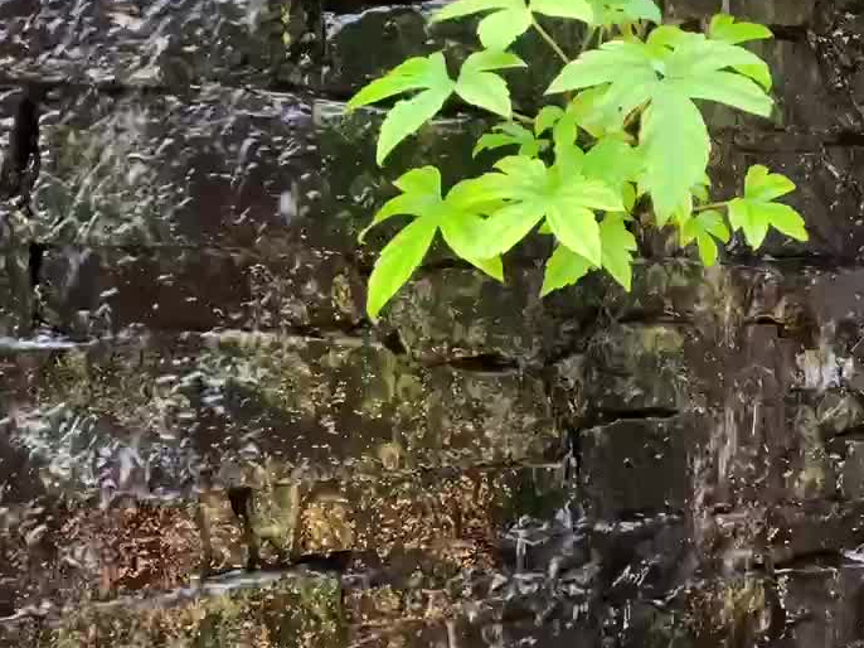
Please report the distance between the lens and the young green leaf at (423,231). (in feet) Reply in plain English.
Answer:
Depth: 3.7 feet.
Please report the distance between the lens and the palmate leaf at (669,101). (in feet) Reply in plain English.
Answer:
Depth: 3.7 feet.
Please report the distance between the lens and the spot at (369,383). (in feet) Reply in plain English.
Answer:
Depth: 4.1 feet.
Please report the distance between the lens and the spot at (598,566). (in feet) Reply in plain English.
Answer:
Depth: 4.4 feet.
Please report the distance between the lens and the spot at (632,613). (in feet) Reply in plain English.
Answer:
Depth: 4.5 feet.
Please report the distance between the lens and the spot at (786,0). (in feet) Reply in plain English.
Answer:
Depth: 4.6 feet.
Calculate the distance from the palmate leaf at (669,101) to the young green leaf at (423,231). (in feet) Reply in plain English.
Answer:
It's about 0.7 feet.
